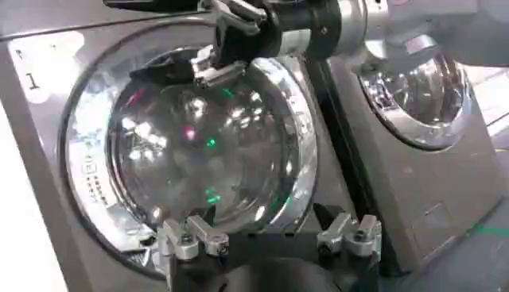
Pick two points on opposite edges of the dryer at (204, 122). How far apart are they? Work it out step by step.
Actual size ≈ 64.2 cm
Opposite edges: (33, 183), (307, 86)
Size in the image = sqrt((307 - 33)^2 + (183 - 86)^2) = 291 px
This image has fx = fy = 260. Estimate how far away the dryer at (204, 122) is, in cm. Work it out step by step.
Distance = focal length * actual size / size in the image = 260 * 64.2 / 291 = 57.4 cm
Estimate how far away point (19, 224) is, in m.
0.46
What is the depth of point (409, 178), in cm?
85.7
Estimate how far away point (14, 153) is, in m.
0.46
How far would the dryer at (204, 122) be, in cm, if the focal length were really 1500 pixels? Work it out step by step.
Distance = focal length * actual size / size in the image = 1500 * 64.2 / 291 = 330.9 cm
